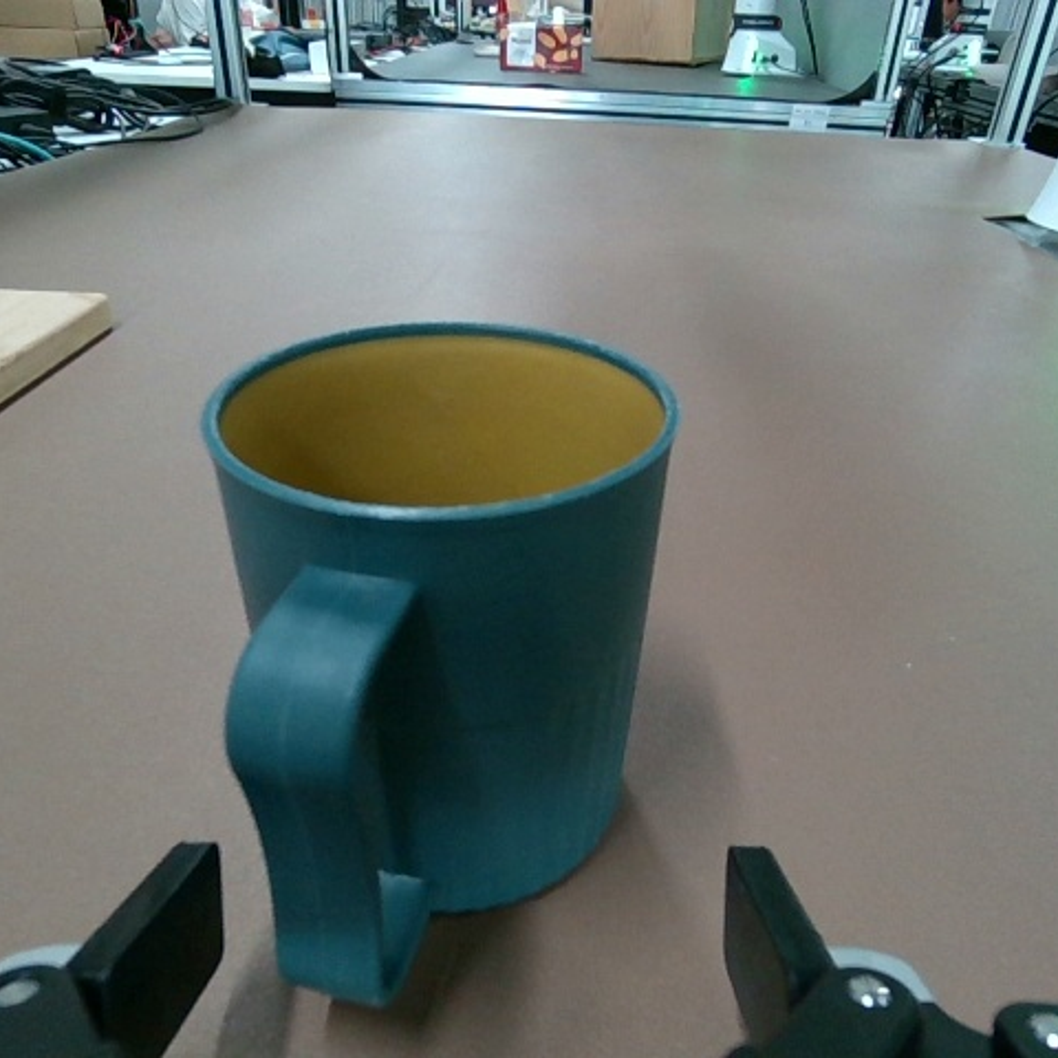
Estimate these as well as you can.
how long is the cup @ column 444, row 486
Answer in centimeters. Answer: roughly 11.9 centimeters
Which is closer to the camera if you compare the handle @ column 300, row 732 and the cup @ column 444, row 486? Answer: the handle
